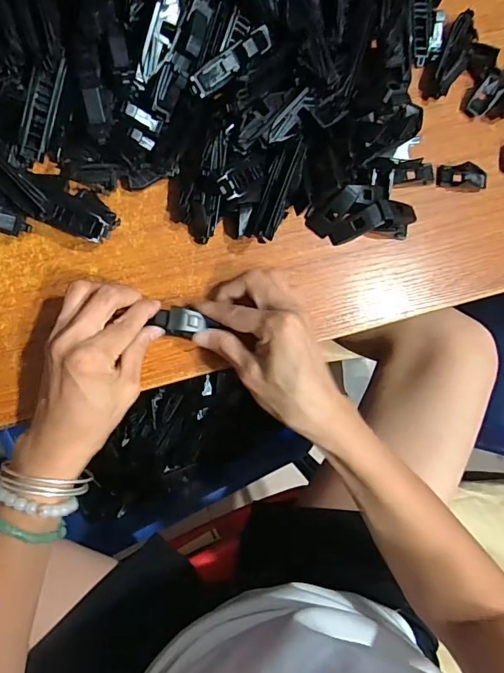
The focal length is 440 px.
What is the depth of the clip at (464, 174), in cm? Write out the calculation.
Edge pixels: (435, 175), (487, 177)
Real span ≈ 4.4 cm
Span in pixels = √((487 - 435)² + (177 - 175)²) = 52 px
Distance from the camera = focal length × real span / span in pixels = 440 × 4.4 / 52 = 37.2 cm
